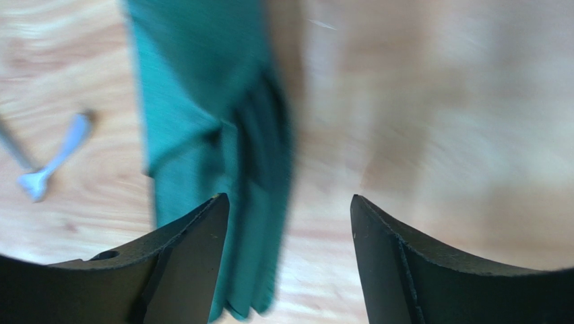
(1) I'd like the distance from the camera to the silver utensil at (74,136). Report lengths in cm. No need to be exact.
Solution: It's roughly 22 cm from the lens.
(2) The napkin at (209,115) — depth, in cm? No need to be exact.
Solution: 14 cm.
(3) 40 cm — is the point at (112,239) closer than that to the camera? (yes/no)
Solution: yes
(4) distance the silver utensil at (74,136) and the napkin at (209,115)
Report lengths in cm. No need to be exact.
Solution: Looks like 15 cm.
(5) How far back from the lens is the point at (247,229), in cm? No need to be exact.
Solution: About 18 cm from the camera.
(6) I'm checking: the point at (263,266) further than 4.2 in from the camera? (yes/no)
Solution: yes
